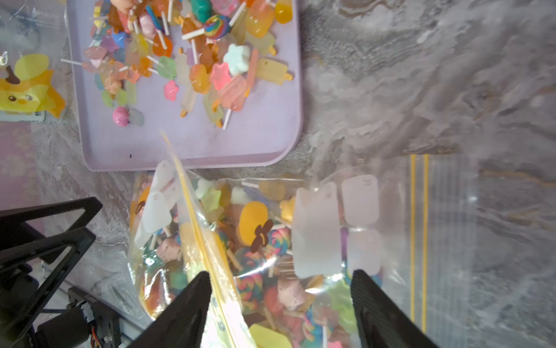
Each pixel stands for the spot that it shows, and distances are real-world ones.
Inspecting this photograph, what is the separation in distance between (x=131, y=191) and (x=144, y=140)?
0.268 feet

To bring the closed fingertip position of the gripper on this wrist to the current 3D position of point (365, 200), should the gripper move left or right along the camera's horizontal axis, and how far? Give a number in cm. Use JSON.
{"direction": "right", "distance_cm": 4.9}

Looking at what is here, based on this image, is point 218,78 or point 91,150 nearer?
point 218,78

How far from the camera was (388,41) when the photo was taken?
0.125 meters

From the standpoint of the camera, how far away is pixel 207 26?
166 millimetres

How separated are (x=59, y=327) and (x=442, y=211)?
573mm

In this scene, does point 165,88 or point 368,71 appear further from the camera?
point 165,88

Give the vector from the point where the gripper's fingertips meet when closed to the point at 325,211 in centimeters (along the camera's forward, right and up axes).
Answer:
(2.1, 2.8, 2.8)

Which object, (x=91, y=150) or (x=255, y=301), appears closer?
(x=255, y=301)

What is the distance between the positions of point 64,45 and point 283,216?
0.509m

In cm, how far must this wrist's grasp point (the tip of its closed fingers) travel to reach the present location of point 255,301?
7.4

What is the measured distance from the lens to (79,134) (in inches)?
13.98

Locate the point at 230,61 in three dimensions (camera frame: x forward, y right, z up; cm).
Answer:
(16.2, -3.9, 8.5)

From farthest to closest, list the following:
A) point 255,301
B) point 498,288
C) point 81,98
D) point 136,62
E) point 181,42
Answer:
point 81,98
point 136,62
point 181,42
point 255,301
point 498,288

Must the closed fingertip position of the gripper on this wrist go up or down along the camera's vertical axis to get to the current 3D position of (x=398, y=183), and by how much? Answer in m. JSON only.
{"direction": "up", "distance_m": 0.043}

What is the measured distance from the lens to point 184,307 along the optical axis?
73 millimetres

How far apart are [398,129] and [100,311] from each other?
1.723 ft

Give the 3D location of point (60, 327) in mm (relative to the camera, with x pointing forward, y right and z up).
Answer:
(338, -376, -253)

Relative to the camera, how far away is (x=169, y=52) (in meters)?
0.215

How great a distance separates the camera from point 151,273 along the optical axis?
0.512 ft

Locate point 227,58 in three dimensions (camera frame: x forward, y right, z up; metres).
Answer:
(0.163, -0.042, 0.087)

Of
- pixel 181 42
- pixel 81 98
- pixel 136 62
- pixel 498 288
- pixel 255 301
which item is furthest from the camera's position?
pixel 81 98

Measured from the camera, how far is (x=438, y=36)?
114 mm

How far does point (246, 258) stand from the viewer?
13.9 cm

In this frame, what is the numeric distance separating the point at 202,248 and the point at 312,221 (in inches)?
3.35

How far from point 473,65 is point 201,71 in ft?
0.636

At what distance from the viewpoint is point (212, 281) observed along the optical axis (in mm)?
143
